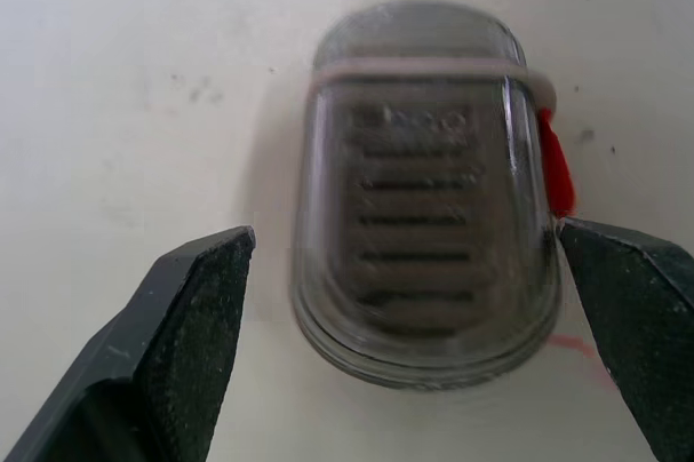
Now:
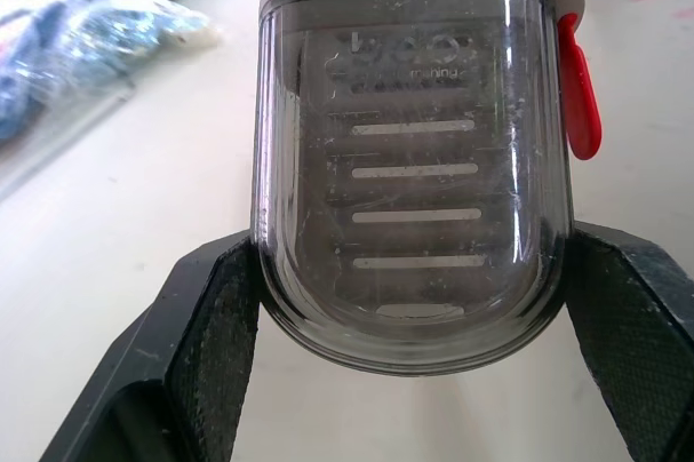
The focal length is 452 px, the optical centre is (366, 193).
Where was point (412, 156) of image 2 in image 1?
moved
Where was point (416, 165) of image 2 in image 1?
moved
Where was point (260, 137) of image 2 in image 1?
moved
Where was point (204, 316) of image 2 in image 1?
on the gripper
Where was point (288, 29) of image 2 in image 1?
moved
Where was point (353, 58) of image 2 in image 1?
moved
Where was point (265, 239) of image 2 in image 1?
moved
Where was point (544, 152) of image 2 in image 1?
moved
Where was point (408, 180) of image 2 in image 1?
moved
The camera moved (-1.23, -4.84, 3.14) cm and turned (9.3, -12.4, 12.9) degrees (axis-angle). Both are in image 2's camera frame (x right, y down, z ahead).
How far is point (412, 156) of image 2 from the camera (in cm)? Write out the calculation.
Same point in image 1: it moved, so can't triangulate
Estimated depth ≈ 8.8 cm
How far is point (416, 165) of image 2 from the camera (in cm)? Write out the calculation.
Same point in image 1: it moved, so can't triangulate
Estimated depth ≈ 8.7 cm
